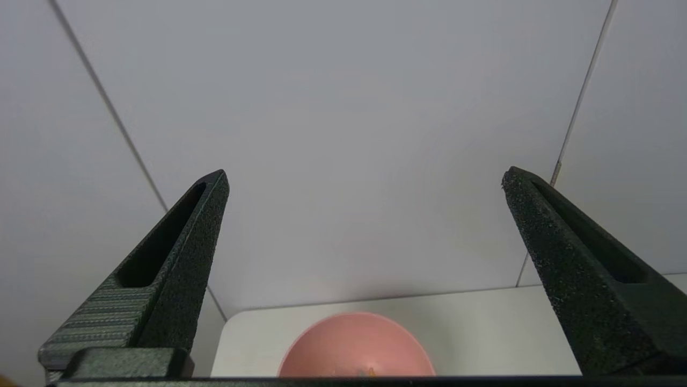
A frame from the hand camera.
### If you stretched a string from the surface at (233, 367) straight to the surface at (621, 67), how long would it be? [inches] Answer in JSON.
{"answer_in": 19.7}

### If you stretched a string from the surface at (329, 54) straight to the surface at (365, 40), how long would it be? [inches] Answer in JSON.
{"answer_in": 1.2}

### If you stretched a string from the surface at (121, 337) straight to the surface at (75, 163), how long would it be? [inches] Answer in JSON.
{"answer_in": 13.0}

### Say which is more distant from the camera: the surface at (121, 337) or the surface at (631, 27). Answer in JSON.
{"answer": "surface at (631, 27)"}

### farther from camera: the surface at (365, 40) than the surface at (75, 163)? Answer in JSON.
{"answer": false}

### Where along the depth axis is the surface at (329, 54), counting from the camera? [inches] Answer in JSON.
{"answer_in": 10.6}

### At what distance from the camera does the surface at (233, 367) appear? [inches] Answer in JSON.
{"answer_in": 16.6}

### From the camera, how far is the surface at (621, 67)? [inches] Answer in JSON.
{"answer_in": 11.1}

